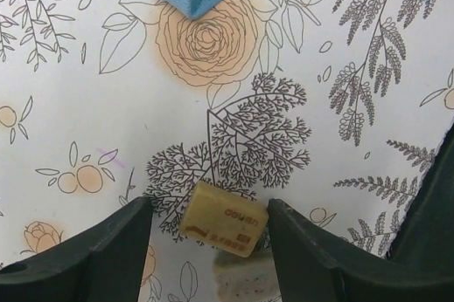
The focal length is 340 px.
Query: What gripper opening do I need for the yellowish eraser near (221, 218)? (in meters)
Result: 0.022 meters.
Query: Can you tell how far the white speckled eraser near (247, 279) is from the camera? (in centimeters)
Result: 15.0 centimeters.
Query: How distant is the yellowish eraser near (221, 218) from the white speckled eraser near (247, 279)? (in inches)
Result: 1.3 inches.
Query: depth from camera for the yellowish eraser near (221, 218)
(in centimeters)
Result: 13.7 centimeters.
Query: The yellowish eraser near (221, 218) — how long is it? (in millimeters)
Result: 32 millimeters.
